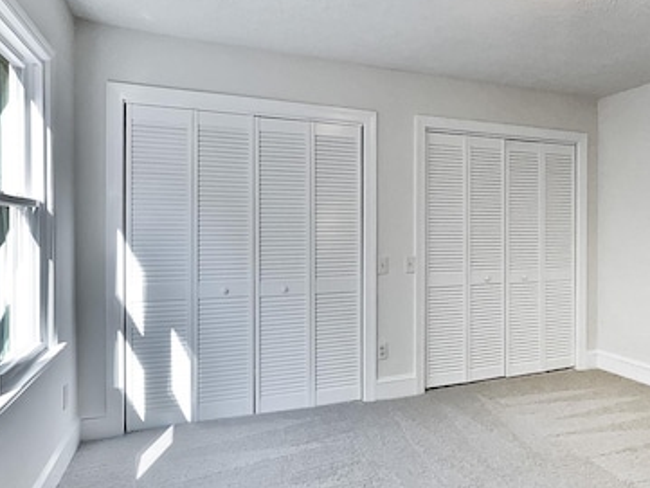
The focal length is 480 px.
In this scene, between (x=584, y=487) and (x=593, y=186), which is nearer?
(x=584, y=487)

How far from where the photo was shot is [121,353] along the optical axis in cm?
320

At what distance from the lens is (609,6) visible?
2237mm

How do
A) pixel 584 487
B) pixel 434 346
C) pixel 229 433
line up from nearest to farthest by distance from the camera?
pixel 584 487, pixel 229 433, pixel 434 346

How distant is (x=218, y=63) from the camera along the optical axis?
3264 mm

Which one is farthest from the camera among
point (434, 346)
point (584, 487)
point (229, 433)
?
point (434, 346)

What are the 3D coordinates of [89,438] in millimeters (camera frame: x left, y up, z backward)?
(1318, -1131, -3155)

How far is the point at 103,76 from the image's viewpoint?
3149mm

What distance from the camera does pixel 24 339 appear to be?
2516 millimetres

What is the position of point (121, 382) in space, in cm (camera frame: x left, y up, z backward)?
(117, -83, -321)

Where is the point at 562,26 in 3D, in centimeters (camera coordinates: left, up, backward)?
(-138, 127, -252)

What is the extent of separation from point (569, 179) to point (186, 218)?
3114 mm

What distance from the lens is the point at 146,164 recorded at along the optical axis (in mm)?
3209

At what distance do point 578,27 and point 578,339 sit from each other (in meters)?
2.68

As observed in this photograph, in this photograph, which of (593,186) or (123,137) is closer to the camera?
(123,137)

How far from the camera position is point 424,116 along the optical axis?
3563 millimetres

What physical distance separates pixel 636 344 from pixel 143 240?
3.77 metres

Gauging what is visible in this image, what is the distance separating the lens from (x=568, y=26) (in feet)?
8.25

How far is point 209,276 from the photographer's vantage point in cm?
329

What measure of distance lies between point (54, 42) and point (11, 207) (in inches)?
35.4

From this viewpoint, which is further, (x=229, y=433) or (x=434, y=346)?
(x=434, y=346)

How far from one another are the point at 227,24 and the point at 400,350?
2.47 metres

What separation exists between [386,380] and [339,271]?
2.93 feet
